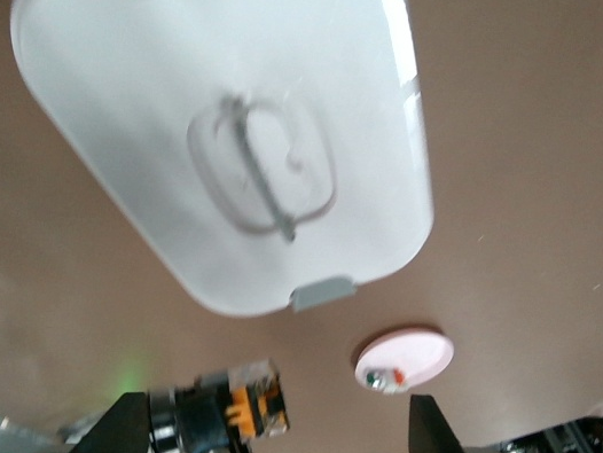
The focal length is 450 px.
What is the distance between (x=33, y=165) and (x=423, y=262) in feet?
1.707

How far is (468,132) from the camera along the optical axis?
524 mm

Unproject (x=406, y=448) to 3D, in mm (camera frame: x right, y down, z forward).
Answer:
(281, 596, 1152)

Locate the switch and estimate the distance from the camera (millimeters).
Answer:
[251, 398], 231 millimeters

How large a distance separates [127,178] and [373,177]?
0.621 ft

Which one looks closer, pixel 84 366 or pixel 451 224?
pixel 451 224

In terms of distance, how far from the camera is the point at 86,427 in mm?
857

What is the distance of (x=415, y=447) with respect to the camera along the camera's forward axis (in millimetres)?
138

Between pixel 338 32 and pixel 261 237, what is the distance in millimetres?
178

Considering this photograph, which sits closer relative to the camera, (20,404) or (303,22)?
(303,22)

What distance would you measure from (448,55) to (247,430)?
0.405m

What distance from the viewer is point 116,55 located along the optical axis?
0.271 meters

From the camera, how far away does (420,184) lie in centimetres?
37.2

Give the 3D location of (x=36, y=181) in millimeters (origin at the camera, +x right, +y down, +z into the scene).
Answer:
(-293, -49, 493)

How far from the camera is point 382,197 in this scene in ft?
1.236

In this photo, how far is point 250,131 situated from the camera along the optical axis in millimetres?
323

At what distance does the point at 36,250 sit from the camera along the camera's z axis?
0.555 m

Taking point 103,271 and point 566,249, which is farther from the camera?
point 566,249
